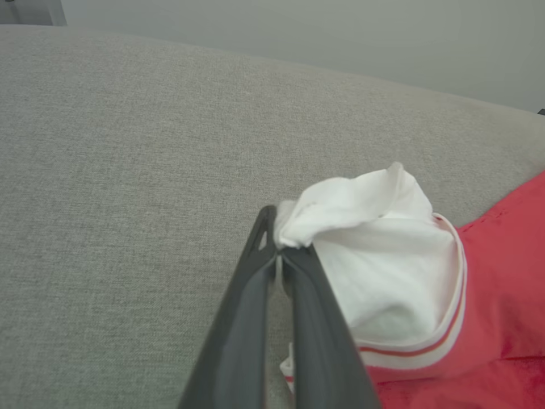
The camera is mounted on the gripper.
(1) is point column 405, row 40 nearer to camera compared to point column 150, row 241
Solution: No
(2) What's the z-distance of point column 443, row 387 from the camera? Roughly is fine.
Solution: Point column 443, row 387 sits about 15 centimeters away.
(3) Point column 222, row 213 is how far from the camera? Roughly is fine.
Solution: Depth: 18 centimeters.
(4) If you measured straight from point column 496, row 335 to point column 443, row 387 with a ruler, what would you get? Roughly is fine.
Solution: About 6 centimeters apart.
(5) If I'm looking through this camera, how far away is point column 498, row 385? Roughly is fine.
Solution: About 16 centimeters from the camera.
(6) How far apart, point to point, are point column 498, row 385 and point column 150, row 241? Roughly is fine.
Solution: Straight line: 22 centimeters.
